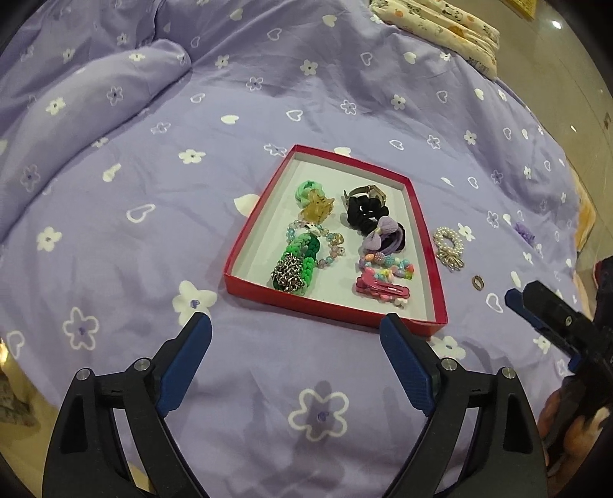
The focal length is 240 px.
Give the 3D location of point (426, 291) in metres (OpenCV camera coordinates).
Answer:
(0.146, 0.044, 0.234)

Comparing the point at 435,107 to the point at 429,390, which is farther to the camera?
the point at 435,107

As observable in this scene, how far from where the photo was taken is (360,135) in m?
0.464

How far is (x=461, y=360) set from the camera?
16.9cm

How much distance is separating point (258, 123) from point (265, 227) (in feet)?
0.947

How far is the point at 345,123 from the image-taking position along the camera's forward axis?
1.543ft

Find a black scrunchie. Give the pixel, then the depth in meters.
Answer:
[364,214], 0.294 meters

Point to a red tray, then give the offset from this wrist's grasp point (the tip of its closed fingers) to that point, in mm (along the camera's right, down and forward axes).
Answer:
(244, 244), offset (-51, -42, 102)

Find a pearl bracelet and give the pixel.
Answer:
(448, 244)

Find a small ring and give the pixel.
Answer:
[477, 283]

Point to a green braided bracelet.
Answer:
(300, 259)

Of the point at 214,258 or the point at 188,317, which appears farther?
the point at 214,258

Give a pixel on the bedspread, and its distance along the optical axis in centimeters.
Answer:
(113,229), 21.4 centimeters

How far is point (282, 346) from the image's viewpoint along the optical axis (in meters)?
0.178

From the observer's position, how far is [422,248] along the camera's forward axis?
27.4cm

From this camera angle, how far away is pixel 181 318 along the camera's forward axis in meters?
0.179

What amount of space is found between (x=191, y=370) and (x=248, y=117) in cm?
48.6

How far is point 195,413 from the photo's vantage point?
0.439 feet

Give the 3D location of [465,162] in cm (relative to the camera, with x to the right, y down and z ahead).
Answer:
(47.0, -24.9, 49.6)

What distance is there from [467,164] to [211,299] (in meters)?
0.685

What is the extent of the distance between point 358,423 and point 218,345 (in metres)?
0.125

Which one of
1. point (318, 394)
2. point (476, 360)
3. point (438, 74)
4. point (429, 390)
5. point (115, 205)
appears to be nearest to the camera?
point (429, 390)

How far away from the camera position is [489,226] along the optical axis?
1.242 feet
